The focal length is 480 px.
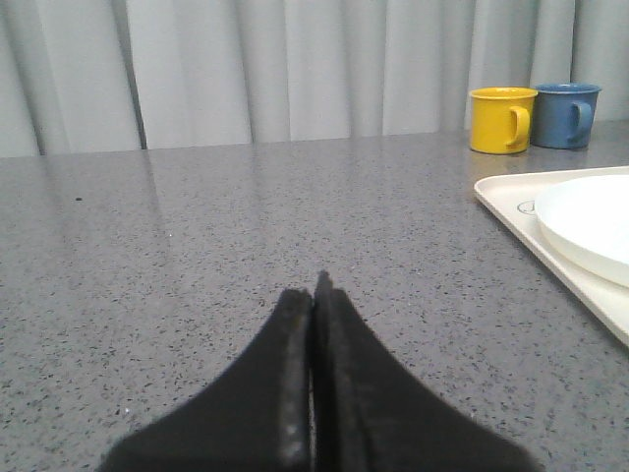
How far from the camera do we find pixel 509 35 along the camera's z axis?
0.68m

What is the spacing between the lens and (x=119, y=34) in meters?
0.67

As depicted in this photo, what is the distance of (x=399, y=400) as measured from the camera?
0.07m

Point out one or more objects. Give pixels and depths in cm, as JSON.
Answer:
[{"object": "tray", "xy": [550, 260], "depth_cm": 30.9}]

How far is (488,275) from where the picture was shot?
320mm

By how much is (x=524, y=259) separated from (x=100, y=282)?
297 millimetres

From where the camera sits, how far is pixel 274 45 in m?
0.68

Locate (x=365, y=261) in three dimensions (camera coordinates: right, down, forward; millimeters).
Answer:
(36, 34, 347)

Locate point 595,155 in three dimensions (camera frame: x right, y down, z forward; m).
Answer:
(0.323, -0.067, 0.562)

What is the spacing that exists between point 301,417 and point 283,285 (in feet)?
0.83

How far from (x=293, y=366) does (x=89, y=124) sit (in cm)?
70.5

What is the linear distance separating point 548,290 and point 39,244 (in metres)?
0.40

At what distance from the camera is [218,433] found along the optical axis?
61mm

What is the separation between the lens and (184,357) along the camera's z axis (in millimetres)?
258

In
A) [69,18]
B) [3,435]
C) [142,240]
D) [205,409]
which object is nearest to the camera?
[205,409]

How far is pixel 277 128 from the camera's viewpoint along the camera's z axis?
2.362 feet

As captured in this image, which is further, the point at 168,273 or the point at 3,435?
the point at 168,273

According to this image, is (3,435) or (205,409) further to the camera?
(3,435)
